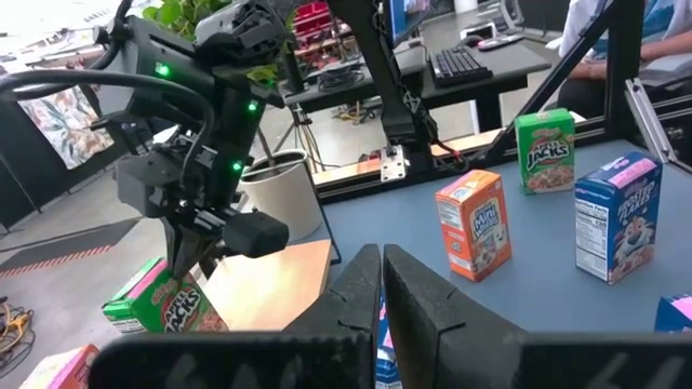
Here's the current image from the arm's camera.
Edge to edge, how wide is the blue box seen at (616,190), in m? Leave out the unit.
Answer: 0.086
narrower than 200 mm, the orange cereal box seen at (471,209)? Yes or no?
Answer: yes
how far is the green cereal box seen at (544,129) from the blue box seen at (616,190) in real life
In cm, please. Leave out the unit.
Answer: 19.9
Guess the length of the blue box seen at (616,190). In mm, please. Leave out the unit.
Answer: 136
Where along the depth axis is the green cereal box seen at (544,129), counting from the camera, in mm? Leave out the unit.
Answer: 505
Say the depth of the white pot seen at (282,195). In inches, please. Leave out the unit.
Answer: 23.1
